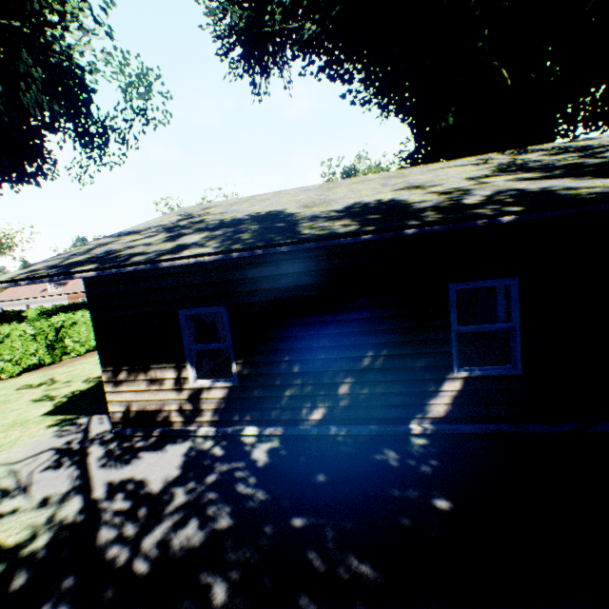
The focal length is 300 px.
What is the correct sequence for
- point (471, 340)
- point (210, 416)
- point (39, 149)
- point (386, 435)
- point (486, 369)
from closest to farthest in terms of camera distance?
point (486, 369), point (386, 435), point (210, 416), point (471, 340), point (39, 149)

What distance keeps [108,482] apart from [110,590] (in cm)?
222

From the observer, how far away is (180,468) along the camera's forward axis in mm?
5332

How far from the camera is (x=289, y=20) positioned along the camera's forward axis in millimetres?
13062

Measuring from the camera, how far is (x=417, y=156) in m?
23.3

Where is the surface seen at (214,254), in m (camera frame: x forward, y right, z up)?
(4.39, -1.30, 0.72)

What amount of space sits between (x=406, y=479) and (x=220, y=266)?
4.68 meters

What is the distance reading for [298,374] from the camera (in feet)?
18.9

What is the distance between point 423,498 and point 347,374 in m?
2.16

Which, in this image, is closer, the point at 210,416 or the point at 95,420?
the point at 210,416

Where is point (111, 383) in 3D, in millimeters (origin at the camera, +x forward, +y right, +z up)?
(6605, -4180, -1703)

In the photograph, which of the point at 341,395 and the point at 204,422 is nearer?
the point at 341,395

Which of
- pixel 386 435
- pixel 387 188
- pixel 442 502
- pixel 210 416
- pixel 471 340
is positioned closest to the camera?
pixel 442 502

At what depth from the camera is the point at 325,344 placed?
559cm

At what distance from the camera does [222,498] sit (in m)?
4.50

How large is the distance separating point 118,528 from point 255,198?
28.3 feet

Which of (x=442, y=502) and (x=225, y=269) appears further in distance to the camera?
(x=225, y=269)

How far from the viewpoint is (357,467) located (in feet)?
15.8

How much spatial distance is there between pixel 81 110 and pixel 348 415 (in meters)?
14.9

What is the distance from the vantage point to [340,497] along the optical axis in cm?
425

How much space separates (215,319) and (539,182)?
389 inches

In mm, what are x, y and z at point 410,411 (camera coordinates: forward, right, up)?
(5469, 1906, -1923)

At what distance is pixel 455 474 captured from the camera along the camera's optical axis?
4.43 m
